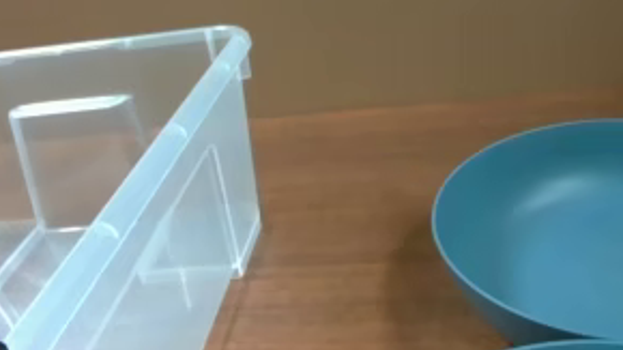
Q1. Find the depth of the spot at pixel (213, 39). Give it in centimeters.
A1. 45.0 centimeters

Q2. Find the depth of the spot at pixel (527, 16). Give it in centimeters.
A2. 57.0 centimeters

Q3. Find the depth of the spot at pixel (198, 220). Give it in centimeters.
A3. 36.5 centimeters

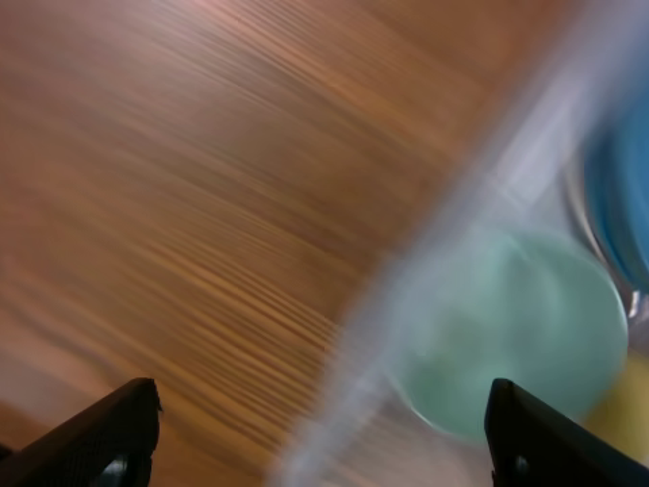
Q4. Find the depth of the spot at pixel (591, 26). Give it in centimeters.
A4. 23.5 centimeters

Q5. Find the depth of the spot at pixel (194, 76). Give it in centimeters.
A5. 25.9 centimeters

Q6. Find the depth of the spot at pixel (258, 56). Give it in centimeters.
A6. 25.4 centimeters

